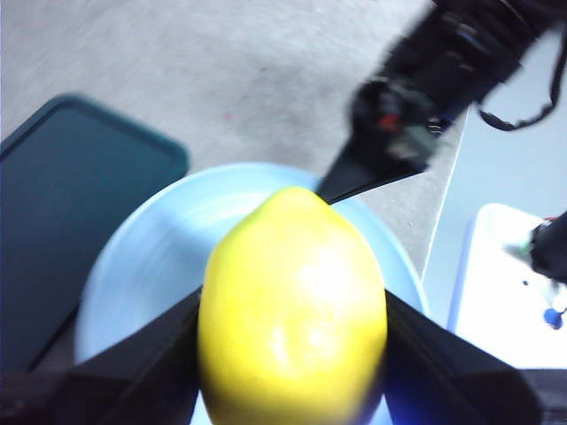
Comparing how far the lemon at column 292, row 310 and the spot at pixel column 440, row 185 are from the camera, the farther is the spot at pixel column 440, row 185.
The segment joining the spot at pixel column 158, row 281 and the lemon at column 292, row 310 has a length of 26.3 cm.
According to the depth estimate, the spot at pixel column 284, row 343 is 8.6 cm from the camera.
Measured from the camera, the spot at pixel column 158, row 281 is 32.6 cm away.
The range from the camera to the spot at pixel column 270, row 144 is 43.6 cm.
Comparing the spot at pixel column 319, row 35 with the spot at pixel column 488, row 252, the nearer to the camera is the spot at pixel column 488, row 252.
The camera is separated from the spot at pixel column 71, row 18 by 49.0 cm.
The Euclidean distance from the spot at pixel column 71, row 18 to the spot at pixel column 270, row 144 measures 29.9 cm.
